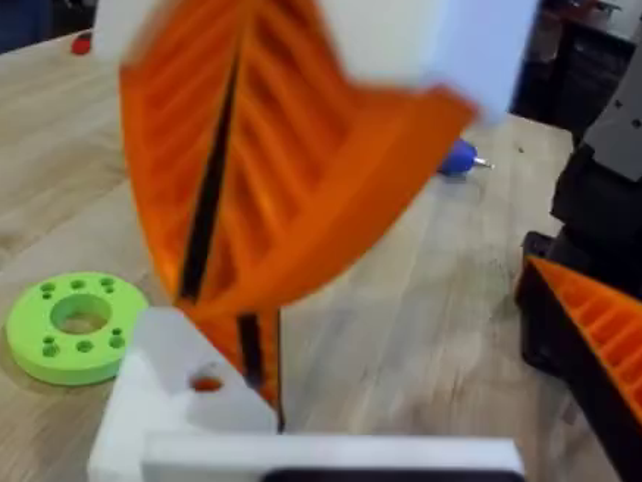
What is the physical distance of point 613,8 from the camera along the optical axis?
6.381 ft

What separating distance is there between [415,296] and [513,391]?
0.11m

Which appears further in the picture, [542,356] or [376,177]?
[542,356]

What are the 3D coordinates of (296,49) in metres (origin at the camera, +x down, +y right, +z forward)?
(-0.039, -0.005, 0.108)

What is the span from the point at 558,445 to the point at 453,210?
0.29 metres

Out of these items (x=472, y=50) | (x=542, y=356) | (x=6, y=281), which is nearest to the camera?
(x=472, y=50)

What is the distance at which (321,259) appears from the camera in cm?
11.4

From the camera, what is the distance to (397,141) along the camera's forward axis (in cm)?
9.8

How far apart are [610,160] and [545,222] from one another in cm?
24.7

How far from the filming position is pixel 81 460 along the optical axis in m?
0.28

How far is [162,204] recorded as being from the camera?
13.4 cm

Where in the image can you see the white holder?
(177, 404)

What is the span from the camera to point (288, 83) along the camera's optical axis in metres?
0.11

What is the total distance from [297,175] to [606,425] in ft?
0.24

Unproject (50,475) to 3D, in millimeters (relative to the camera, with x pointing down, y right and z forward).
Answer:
(124, -143, 270)

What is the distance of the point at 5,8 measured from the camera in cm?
107.6

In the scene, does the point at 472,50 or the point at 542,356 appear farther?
the point at 542,356

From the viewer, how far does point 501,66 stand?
0.10m
